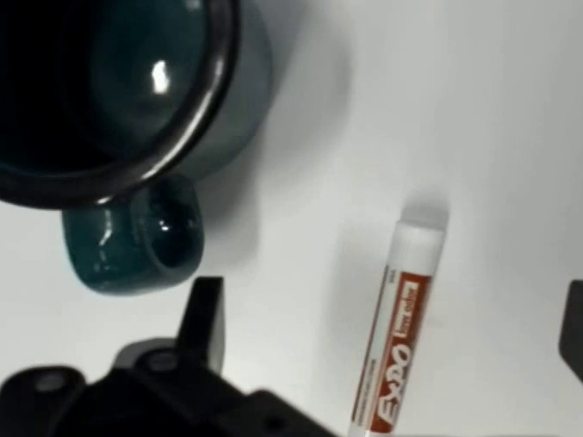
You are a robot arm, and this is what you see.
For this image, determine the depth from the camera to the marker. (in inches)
~9.4 in

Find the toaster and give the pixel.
no toaster in this image

